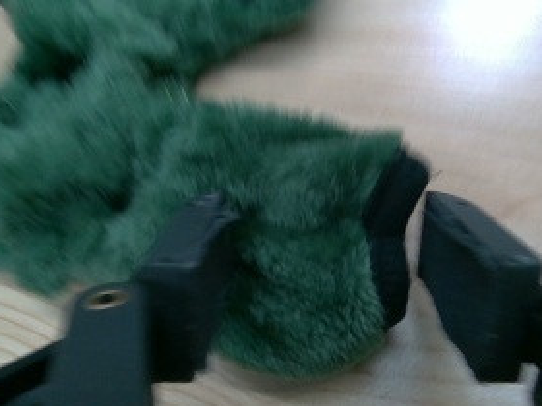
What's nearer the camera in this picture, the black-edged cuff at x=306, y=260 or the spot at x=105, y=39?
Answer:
the black-edged cuff at x=306, y=260
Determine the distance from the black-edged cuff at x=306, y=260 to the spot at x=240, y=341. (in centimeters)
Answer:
2.3 cm
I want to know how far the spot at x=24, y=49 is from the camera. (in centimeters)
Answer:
16.0 cm
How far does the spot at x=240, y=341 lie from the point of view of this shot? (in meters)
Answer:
0.093 m
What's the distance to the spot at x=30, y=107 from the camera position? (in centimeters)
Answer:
14.8 cm
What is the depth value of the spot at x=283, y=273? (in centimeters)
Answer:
9.2 cm
